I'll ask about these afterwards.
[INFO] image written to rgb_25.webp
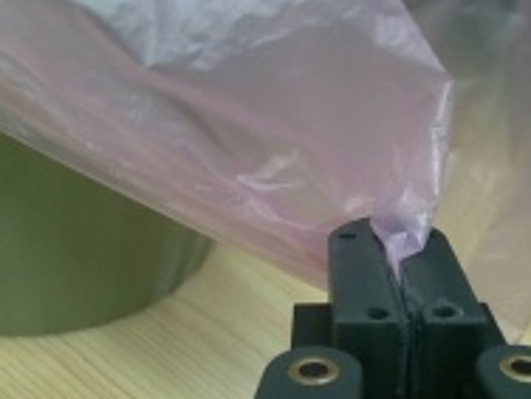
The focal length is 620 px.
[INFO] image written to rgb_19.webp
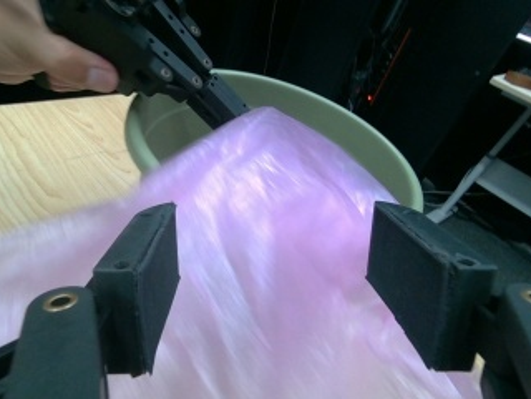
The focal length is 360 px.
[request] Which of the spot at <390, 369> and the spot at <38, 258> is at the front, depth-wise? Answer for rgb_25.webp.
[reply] spot at <390, 369>
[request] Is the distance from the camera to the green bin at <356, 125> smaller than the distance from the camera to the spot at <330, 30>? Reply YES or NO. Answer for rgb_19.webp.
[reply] YES
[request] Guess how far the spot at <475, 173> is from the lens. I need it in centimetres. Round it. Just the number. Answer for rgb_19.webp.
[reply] 176
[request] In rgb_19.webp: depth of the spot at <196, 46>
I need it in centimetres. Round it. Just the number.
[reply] 22
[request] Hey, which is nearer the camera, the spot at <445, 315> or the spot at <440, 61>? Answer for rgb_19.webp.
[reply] spot at <445, 315>
